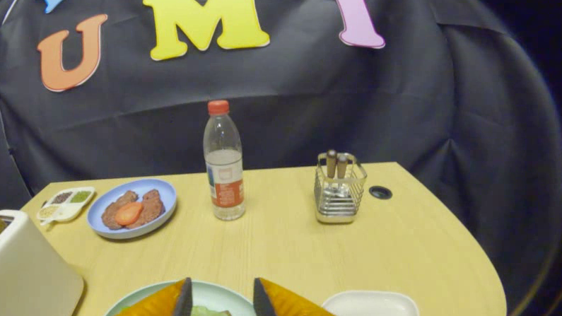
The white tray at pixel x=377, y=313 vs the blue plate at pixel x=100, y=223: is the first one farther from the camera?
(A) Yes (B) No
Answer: (B)
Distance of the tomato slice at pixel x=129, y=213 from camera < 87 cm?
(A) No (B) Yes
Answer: (B)
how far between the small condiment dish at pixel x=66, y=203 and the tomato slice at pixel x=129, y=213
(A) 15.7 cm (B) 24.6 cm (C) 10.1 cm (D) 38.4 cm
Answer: (B)
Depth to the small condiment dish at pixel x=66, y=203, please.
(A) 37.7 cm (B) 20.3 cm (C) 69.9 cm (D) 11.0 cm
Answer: (A)
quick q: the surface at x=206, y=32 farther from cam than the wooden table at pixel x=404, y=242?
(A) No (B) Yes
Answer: (B)
